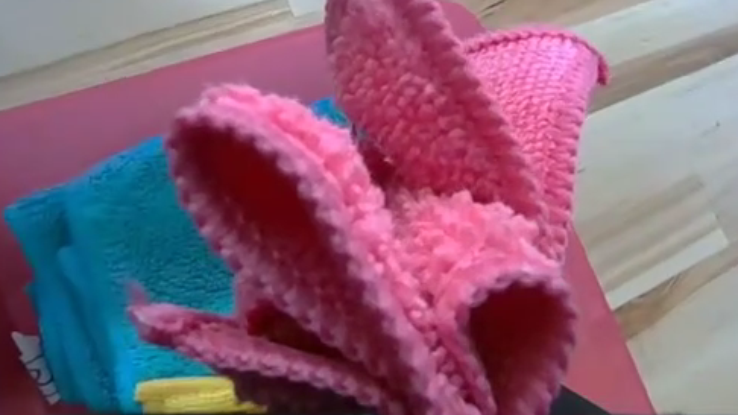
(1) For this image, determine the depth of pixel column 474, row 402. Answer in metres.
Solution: Approx. 0.062 metres.
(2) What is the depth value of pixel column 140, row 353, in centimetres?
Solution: Approx. 15.3 centimetres.
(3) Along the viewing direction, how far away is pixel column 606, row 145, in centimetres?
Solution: Approx. 23.9 centimetres.
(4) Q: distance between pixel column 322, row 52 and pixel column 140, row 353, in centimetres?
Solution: Approx. 14.0 centimetres.
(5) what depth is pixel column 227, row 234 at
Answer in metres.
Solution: Approx. 0.070 metres.
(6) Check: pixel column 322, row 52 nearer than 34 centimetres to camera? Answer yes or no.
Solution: Yes.
